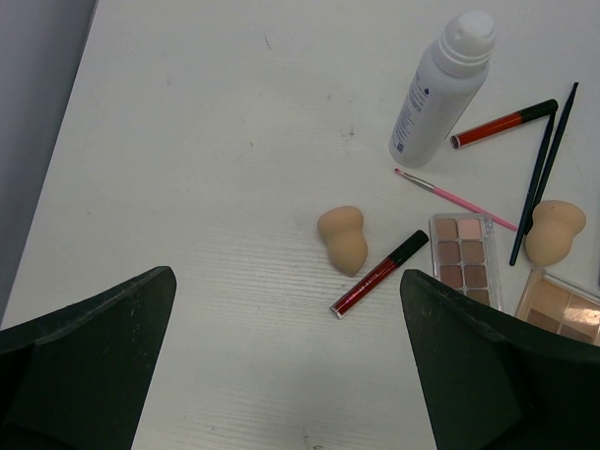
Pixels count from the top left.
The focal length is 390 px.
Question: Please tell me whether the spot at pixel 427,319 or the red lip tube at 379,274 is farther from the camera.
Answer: red lip tube at 379,274

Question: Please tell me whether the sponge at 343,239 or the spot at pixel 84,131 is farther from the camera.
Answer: spot at pixel 84,131

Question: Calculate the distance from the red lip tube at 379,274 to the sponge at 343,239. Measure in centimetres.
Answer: 4.4

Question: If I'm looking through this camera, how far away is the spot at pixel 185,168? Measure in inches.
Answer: 14.4

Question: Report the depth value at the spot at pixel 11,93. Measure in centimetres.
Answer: 36.3

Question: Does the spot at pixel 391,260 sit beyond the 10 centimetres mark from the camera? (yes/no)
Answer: yes

